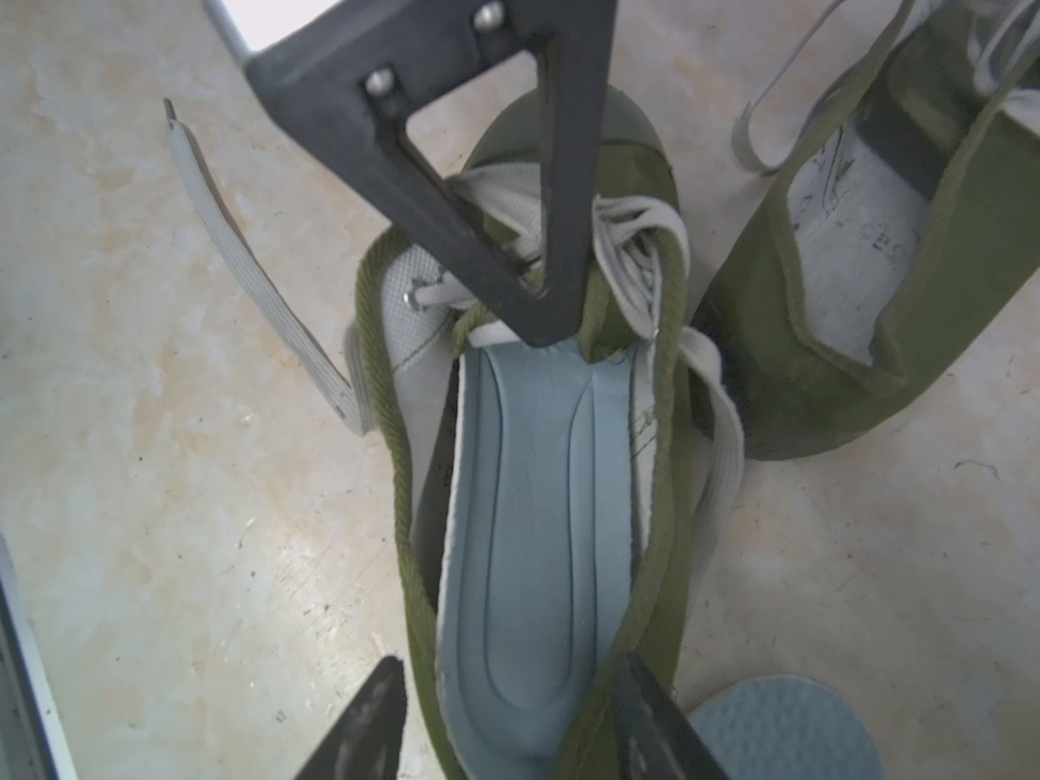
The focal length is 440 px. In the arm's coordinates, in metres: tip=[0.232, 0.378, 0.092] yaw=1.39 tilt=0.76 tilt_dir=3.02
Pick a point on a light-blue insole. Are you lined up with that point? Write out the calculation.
Light-blue insole: pixel (538, 402)
Spot straight below the gripper: (526, 614)
Offset right in the image ~ 0.005 m
Offset up in the image ~ 0.065 m
Image right, in the arm's axes = (cos(yaw), sin(yaw)) = (cos(1.39), sin(1.39)) = (0.180, 0.984)
Image up, in the arm's axes = (-sin(yaw), cos(yaw)) = (-0.984, 0.180)
Move = offset right * image right + offset up * image up = 0.005 * (0.180, 0.984) + 0.065 * (-0.984, 0.180) = (-0.063, 0.017) m
Goal = tip + move = (0.232, 0.378) + (-0.063, 0.017) = (0.169, 0.395) m
Length of the move = sqrt((-0.063)**2 + 0.017**2) = 0.065 m
Lined up (within 0.02 m)? 0.065 >= 0.02, so no
